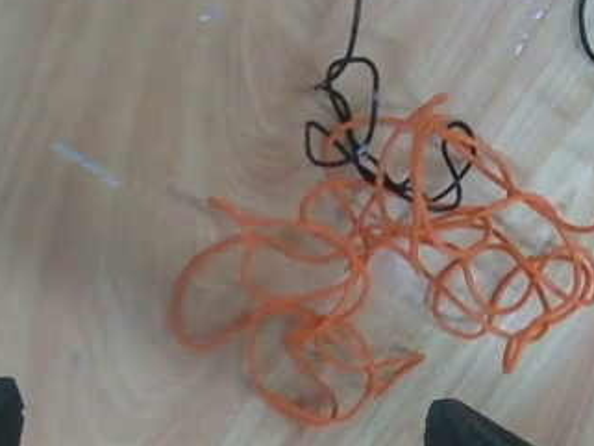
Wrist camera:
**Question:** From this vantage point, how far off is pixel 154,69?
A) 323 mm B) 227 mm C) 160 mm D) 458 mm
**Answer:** B

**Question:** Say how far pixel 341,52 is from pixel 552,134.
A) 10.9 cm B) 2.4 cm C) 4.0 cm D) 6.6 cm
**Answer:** D

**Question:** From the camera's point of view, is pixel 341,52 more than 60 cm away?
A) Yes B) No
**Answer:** B

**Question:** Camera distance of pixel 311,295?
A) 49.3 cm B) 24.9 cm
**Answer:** B

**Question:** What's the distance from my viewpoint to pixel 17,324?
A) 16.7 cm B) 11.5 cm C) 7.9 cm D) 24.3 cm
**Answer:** D

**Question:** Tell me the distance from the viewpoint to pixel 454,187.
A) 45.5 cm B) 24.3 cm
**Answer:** B

